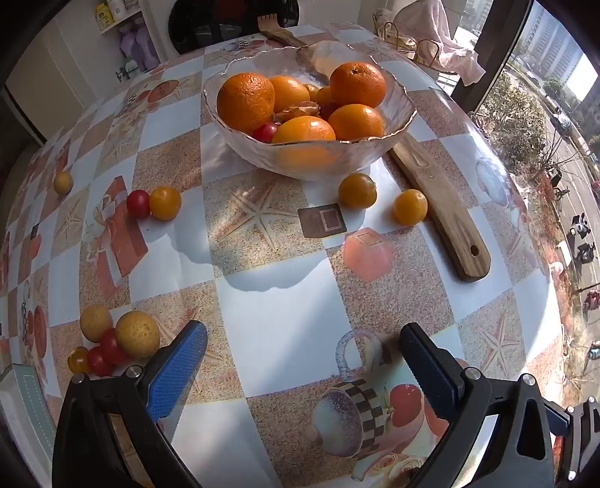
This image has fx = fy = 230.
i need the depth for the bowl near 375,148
10 cm.
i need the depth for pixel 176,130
16 cm.
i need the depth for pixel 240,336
11 cm.
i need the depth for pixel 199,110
17 cm.
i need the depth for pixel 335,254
12 cm.
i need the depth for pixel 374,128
12 cm.
